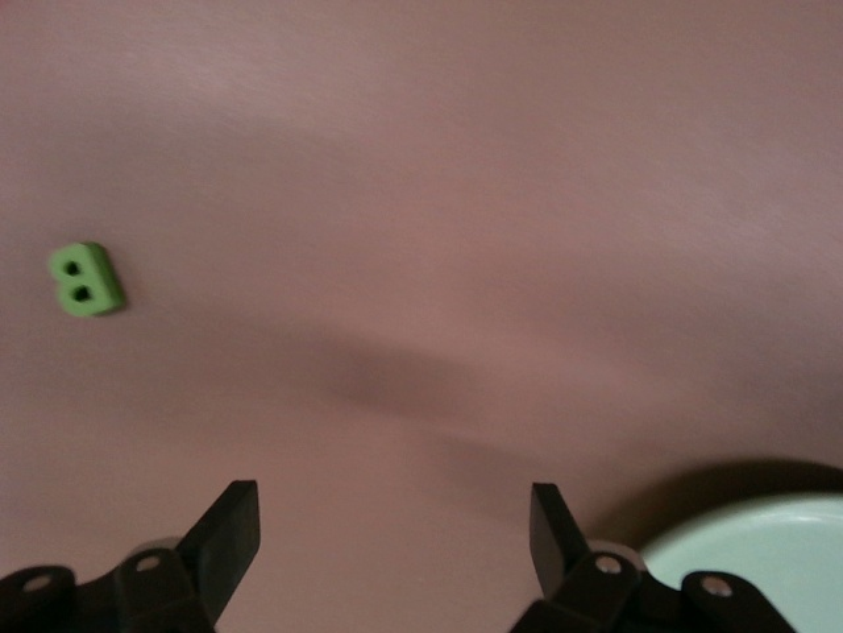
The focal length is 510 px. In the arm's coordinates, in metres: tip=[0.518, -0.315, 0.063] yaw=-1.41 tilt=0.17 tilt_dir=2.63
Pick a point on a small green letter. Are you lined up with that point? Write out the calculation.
Small green letter: at (88, 286)
Going straight down, the gripper lands at: (419, 424)
Error right in the image ≈ -0.145 m
Error up in the image ≈ 0.065 m
Image right, in the arm's axes = (cos(yaw), sin(yaw)) = (cos(-1.41), sin(-1.41)) = (0.160, -0.987)
Image up, in the arm's axes = (-sin(yaw), cos(yaw)) = (0.987, 0.160)
Move = error right · image right + error up · image up = -0.145 · (0.160, -0.987) + 0.065 · (0.987, 0.160) = (0.041, 0.154) m
Goal = tip + move = (0.518, -0.315) + (0.041, 0.154) = (0.559, -0.161) m
Length of the move = √(0.041² + 0.154²) = 0.159 m
Lined up (within 0.02 m)? 0.159 ≥ 0.02, so no
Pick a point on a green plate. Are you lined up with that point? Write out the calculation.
Green plate: at (777, 541)
Going straight down, the gripper lands at: (419, 424)
Error right in the image ≈ 0.159 m
Error up in the image ≈ -0.050 m
Image right, in the arm's axes = (cos(yaw), sin(yaw)) = (cos(-1.41), sin(-1.41)) = (0.160, -0.987)
Image up, in the arm's axes = (-sin(yaw), cos(yaw)) = (0.987, 0.160)
Move = error right · image right + error up · image up = 0.159 · (0.160, -0.987) + (-0.050) · (0.987, 0.160) = (-0.024, -0.165) m
Goal = tip + move = (0.518, -0.315) + (-0.024, -0.165) = (0.494, -0.480) m
Length of the move = √((-0.024)² + (-0.165)²) = 0.167 m
Lined up (within 0.02 m)? 0.167 ≥ 0.02, so no
